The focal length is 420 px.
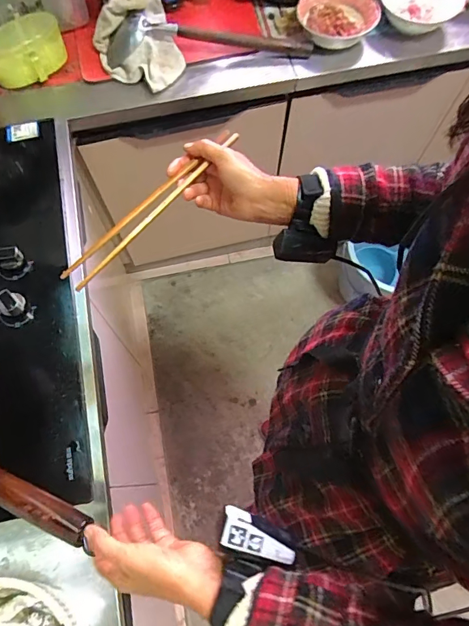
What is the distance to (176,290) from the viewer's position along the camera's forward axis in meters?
1.437

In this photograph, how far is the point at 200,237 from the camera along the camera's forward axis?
4.424 feet

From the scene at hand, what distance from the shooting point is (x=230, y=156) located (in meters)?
0.463

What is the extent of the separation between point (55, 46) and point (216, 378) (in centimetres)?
96.6

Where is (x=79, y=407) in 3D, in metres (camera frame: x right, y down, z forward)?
(-0.238, 0.145, 0.635)

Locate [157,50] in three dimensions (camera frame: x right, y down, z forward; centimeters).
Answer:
(-15.7, -53.0, 84.6)

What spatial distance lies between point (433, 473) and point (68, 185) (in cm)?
75.3

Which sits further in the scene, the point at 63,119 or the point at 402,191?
the point at 63,119

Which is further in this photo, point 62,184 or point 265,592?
point 62,184

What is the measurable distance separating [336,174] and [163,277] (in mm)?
1055

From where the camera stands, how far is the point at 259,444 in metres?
1.283

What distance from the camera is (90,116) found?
2.756ft

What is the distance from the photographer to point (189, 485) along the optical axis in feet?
4.077

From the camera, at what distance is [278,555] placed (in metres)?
0.356

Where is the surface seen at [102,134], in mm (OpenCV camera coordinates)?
(-282, -380, 883)

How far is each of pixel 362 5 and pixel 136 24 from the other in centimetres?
46.3

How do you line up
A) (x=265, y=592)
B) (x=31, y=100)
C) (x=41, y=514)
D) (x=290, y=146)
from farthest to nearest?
(x=290, y=146) > (x=31, y=100) > (x=41, y=514) > (x=265, y=592)

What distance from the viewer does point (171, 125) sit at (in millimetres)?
908

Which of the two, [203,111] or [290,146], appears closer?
[203,111]

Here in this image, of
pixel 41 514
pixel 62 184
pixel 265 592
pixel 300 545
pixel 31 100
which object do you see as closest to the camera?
pixel 265 592

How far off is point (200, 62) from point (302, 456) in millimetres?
801

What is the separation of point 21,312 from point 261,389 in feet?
2.761

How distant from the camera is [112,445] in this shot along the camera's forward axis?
1.215 m
